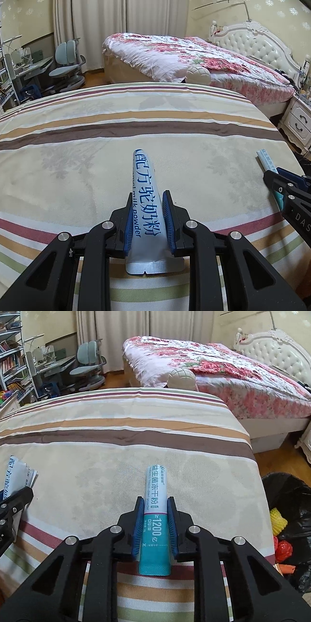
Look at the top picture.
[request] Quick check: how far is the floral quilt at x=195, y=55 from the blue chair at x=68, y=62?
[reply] roughly 1996 millimeters
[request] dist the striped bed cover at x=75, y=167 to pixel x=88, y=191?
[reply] roughly 36 millimeters
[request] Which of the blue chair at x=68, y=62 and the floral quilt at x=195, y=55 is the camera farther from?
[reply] the blue chair
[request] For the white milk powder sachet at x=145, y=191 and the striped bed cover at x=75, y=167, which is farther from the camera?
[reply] the striped bed cover
